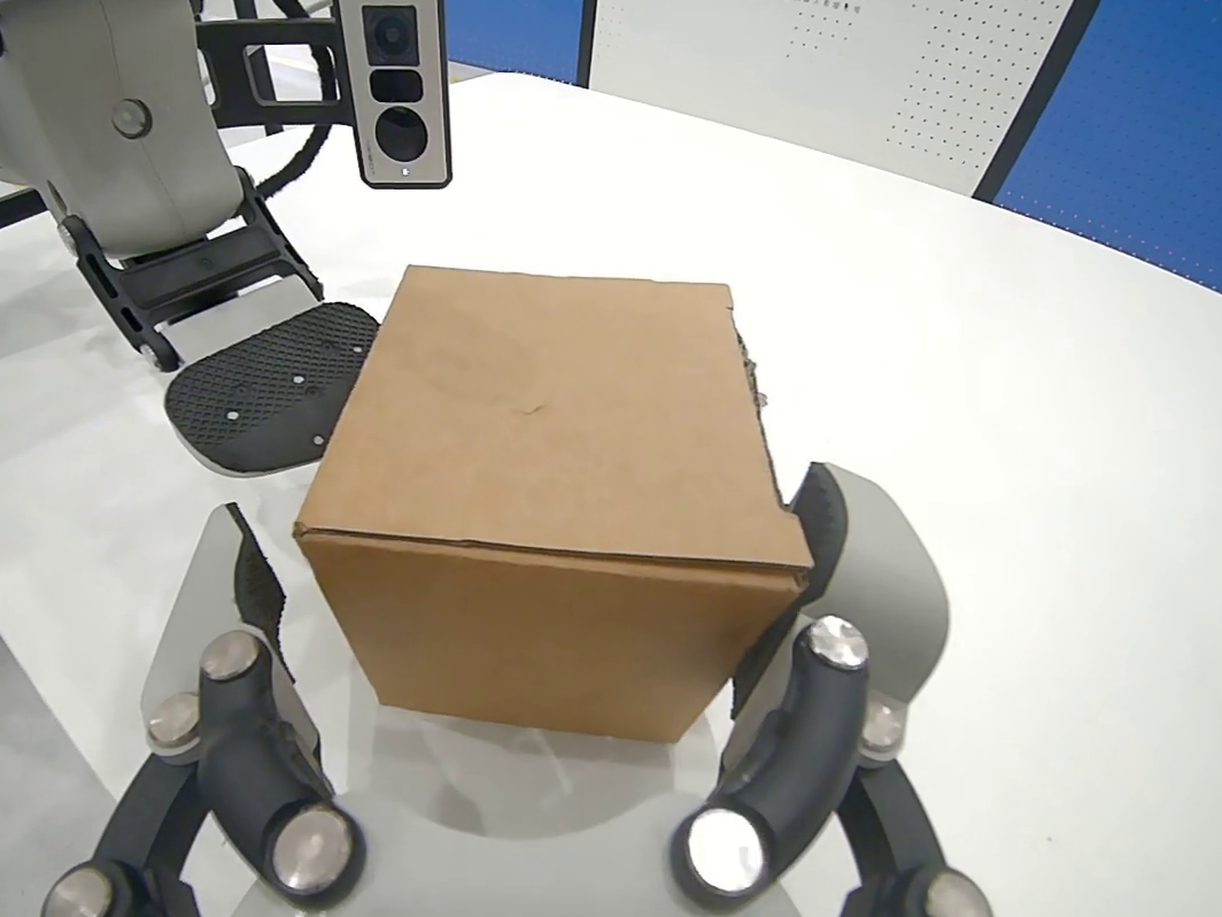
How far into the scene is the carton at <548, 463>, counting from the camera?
3.8 in
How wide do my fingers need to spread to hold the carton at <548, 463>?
3.2 in
